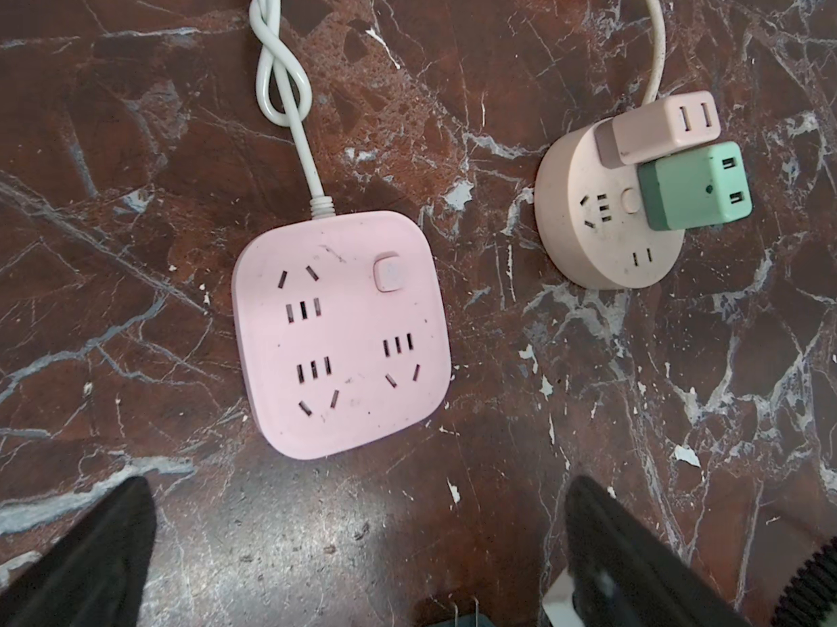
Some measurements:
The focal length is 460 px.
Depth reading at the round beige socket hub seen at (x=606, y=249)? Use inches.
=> 10.7 inches
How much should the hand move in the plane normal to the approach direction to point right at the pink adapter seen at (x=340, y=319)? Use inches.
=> 0.3 inches left, then 1.3 inches down
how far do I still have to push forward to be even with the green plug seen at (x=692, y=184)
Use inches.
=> 7.1 inches
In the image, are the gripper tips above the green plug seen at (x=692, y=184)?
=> no
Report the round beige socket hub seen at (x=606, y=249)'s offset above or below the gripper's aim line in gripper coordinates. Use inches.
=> 1.4 inches down
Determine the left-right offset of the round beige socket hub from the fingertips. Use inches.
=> 5.8 inches right
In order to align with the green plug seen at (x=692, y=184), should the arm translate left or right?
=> right
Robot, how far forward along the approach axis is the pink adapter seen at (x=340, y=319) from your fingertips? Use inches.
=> 4.4 inches
